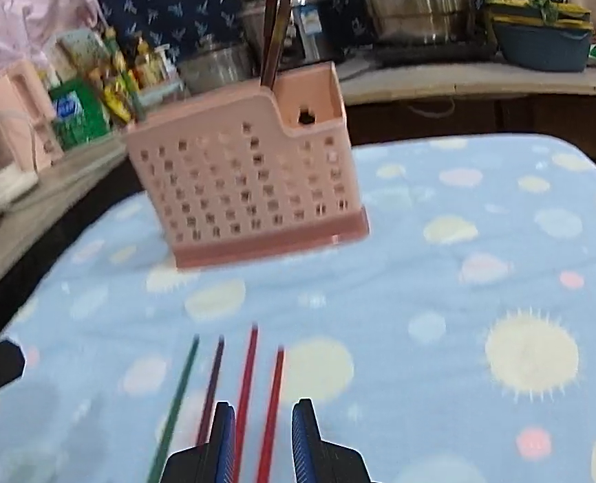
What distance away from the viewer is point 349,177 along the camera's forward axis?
1.154 feet

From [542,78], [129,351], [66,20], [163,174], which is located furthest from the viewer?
[66,20]

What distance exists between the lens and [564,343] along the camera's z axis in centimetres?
22.2

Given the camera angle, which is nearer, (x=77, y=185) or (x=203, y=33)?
(x=77, y=185)

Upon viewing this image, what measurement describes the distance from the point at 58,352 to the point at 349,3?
1222 millimetres

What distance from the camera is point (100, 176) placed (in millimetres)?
615

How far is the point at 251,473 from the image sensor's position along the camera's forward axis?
20.0 cm

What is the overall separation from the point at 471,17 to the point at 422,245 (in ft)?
2.573

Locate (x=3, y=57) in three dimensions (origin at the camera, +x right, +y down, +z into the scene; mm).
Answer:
(-714, -506, 819)

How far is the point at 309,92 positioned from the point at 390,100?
472mm

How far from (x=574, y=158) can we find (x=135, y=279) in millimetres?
518

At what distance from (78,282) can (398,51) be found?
0.784 metres

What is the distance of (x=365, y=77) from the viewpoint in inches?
32.65

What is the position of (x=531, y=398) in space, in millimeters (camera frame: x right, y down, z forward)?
(131, 80, 198)

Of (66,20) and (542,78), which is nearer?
(542,78)

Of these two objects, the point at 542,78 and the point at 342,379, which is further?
the point at 542,78

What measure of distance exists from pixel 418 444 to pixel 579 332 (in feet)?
0.433

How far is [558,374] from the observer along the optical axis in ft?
0.674

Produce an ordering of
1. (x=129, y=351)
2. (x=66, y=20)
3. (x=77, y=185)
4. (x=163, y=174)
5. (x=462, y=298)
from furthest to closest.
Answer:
(x=66, y=20) → (x=77, y=185) → (x=163, y=174) → (x=129, y=351) → (x=462, y=298)

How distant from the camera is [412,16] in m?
0.815

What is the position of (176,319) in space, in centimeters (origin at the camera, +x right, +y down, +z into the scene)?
(-9.8, 6.2, 33.3)

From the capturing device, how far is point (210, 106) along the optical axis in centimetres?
31.5

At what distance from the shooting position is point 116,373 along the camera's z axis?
29.3cm
